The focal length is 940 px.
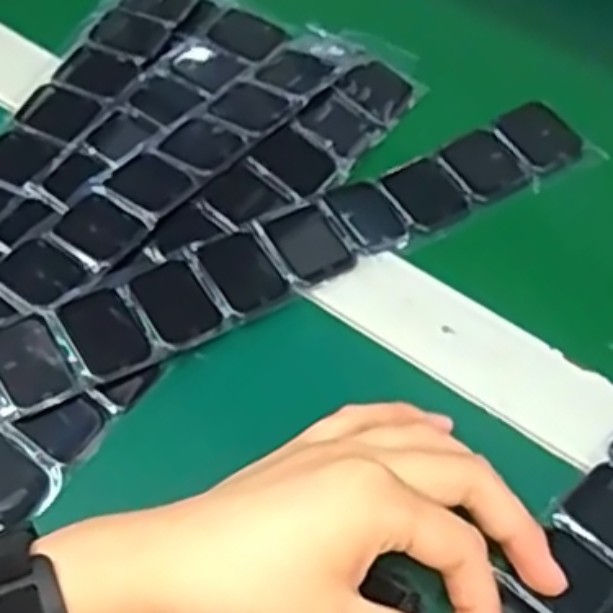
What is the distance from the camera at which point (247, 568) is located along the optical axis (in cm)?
29.0

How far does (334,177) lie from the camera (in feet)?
1.483

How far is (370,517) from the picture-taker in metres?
0.295

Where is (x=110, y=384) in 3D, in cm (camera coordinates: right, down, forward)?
(-8.0, 3.2, 37.8)

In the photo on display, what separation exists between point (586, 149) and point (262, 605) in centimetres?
28.2

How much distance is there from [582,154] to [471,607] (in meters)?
0.242

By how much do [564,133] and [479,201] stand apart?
59 mm

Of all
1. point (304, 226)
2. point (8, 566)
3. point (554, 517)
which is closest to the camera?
point (8, 566)

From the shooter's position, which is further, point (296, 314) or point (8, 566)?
point (296, 314)

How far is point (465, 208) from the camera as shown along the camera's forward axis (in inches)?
17.45

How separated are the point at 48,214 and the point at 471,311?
0.626 feet

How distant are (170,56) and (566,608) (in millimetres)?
329

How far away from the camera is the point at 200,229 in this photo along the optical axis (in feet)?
1.370

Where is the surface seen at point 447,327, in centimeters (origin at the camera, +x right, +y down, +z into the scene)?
(5.9, 0.9, 40.4)

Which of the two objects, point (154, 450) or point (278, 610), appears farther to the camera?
point (154, 450)

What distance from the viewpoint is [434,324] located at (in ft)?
1.324

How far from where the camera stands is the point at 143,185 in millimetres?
428

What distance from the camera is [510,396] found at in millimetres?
387

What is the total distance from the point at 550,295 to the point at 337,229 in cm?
29.0

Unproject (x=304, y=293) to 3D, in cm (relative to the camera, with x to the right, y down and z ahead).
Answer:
(-0.1, -0.5, 40.6)

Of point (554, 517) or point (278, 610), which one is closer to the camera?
point (278, 610)

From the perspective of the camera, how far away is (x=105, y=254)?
0.404 metres

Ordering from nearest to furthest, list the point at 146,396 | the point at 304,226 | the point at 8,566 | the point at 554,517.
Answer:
the point at 8,566, the point at 554,517, the point at 146,396, the point at 304,226
